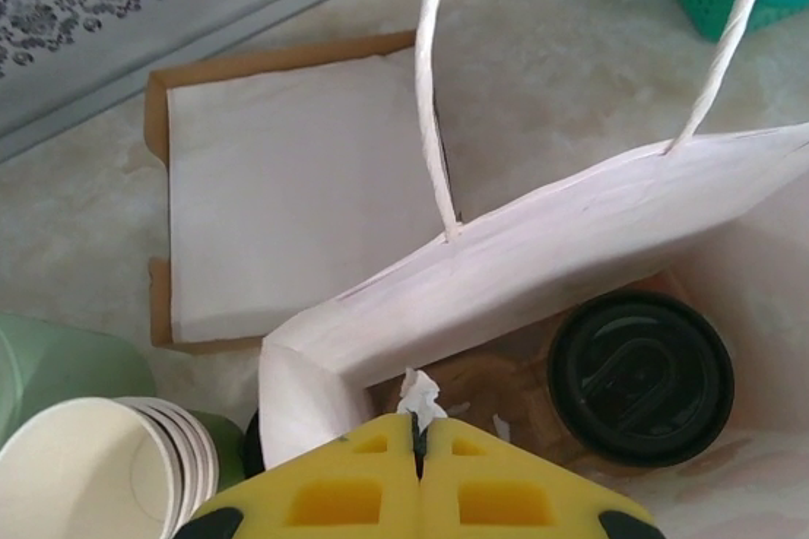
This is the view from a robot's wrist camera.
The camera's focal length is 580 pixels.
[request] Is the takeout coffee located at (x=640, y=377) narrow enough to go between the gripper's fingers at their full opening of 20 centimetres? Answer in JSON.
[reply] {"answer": true}
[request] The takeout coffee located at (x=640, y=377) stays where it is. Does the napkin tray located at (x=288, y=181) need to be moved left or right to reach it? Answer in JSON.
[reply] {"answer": "right"}
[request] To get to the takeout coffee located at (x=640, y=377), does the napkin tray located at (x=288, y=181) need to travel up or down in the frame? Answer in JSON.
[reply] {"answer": "down"}
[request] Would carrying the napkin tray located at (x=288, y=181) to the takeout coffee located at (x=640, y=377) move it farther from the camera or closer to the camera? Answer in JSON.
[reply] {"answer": "closer"}
